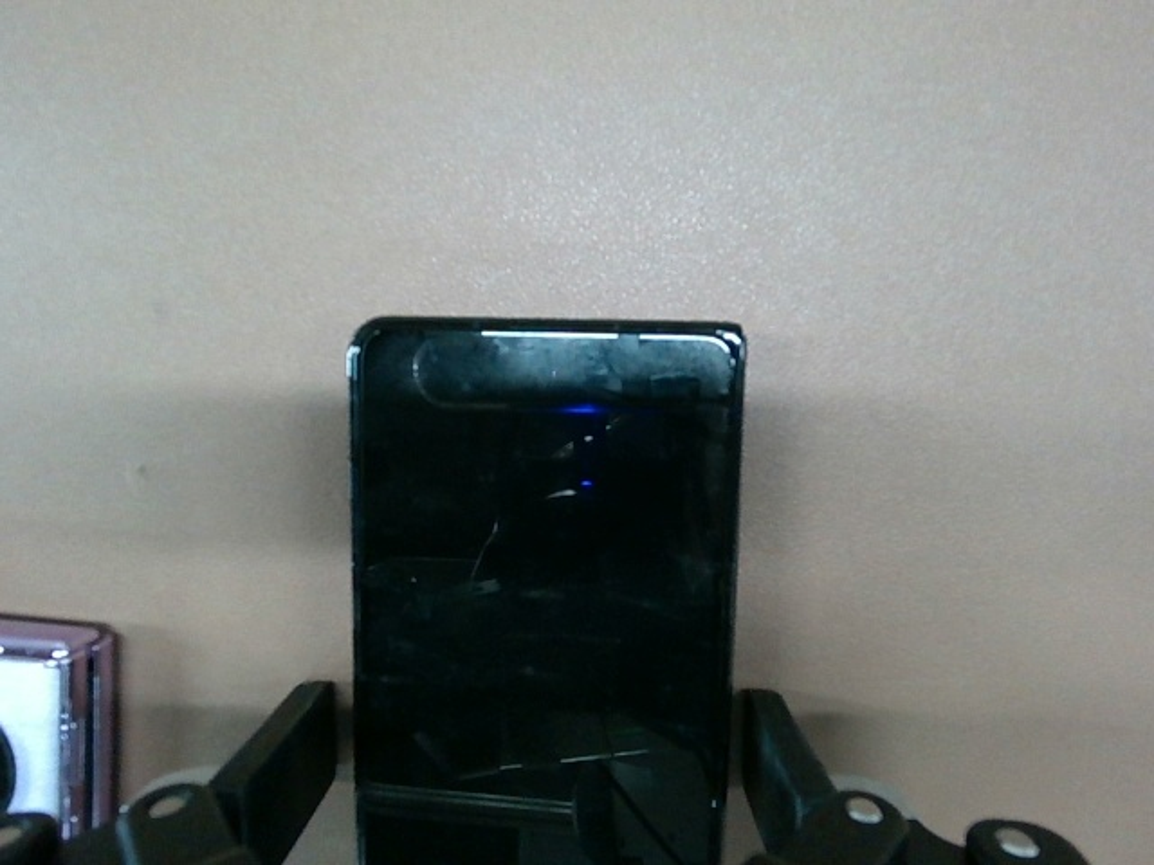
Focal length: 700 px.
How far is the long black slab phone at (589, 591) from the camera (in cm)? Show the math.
Physical span ≈ 6.9 cm
Endpoints: (354, 591), (734, 591)
Span in the image = 734 - 354 = 380 px
Depth = focal length * physical span / span in the image = 700 * 6.9 / 380 = 12.7 cm
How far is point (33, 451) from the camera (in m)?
0.14
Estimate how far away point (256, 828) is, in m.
0.12
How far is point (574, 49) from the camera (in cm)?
12.5
